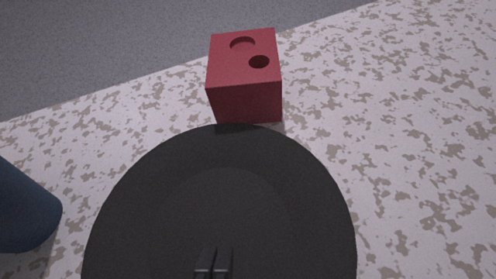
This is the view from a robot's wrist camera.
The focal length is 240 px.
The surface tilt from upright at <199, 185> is 90°.
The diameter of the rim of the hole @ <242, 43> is 2.9cm.
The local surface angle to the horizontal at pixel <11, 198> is 82°.
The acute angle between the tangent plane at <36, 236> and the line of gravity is 8°.
